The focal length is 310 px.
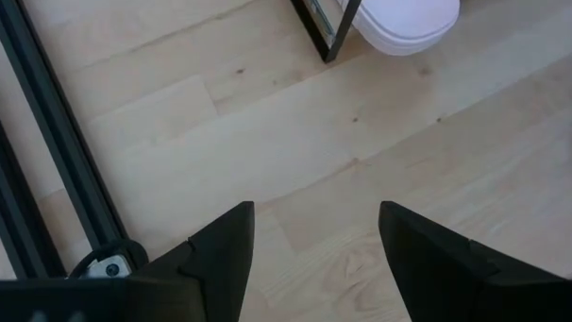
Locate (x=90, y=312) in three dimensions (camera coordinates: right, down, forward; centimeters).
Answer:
(-2.3, 1.8, 3.6)

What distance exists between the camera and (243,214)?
0.093 meters

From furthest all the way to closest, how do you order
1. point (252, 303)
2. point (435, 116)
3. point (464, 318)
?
1. point (435, 116)
2. point (252, 303)
3. point (464, 318)

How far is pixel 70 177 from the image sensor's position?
0.796 feet

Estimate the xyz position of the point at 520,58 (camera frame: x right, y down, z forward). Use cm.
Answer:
(24.7, -10.8, 31.3)

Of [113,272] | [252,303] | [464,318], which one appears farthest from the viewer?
[252,303]

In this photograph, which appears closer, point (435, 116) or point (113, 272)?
point (113, 272)

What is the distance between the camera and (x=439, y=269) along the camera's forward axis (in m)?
0.071

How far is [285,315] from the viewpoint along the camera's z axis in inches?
10.18

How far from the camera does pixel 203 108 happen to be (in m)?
0.279

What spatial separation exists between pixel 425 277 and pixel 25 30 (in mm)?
344

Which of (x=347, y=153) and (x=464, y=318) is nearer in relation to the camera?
(x=464, y=318)

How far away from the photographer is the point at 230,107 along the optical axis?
0.924 feet

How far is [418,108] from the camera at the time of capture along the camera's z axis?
29.6 centimetres

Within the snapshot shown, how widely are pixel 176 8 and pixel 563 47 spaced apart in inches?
15.94

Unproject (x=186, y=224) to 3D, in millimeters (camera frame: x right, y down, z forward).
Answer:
(-85, 54, 263)

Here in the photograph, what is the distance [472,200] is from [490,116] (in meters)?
0.088

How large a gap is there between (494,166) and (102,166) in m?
0.363

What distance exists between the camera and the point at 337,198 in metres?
0.277

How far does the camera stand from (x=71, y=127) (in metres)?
0.255

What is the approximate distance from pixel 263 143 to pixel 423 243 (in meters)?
0.213

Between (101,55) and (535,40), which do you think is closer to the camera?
(101,55)

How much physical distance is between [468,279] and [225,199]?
22.7cm
